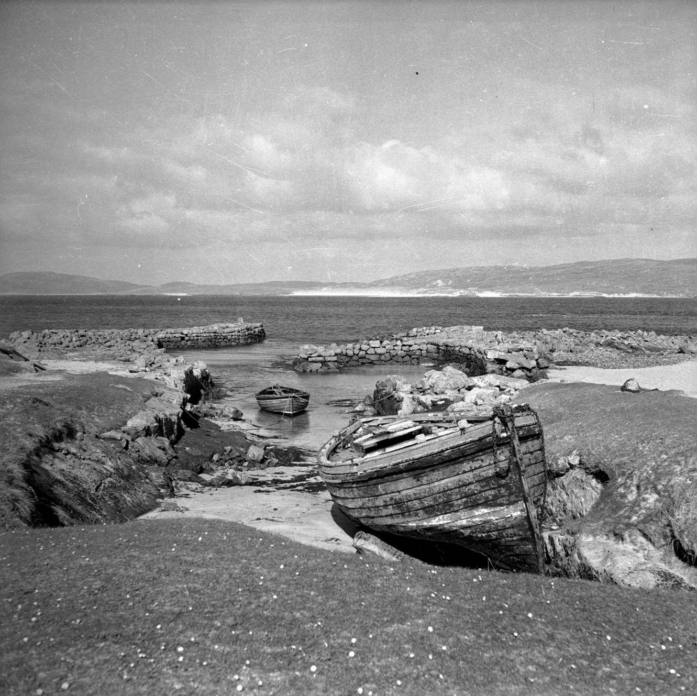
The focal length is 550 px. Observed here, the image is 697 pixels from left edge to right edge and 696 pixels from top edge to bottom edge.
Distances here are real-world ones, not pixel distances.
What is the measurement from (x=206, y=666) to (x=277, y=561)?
3.10 metres

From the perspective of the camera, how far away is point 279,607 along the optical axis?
8.02 m

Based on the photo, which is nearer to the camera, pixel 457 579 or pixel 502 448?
pixel 457 579

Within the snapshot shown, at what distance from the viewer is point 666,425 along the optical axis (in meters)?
14.3

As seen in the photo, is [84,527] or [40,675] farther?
[84,527]

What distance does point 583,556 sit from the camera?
1087 centimetres

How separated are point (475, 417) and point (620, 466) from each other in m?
3.90

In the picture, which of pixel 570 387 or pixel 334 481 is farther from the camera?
pixel 570 387

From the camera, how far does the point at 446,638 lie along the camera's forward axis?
7.49 m

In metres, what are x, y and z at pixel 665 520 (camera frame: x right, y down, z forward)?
(6.29, 3.42, 10.85)

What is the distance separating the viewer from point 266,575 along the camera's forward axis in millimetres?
9031

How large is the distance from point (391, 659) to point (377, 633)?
0.53 m

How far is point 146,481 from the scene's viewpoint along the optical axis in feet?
55.1

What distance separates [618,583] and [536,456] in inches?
127

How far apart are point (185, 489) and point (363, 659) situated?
11.7 meters

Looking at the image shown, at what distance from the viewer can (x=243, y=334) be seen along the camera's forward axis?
247 feet

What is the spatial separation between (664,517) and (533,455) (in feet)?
9.07

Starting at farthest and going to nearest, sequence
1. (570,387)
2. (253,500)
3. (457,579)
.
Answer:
(570,387) > (253,500) > (457,579)

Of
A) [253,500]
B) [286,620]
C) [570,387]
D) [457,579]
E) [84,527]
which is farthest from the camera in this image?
[570,387]

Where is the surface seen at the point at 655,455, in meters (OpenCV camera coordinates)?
(7.21, 2.52, 12.85)

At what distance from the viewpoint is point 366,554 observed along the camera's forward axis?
450 inches

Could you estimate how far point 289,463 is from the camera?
69.5 feet

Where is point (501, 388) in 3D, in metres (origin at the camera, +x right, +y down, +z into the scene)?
(7.75, 2.06, 27.61)
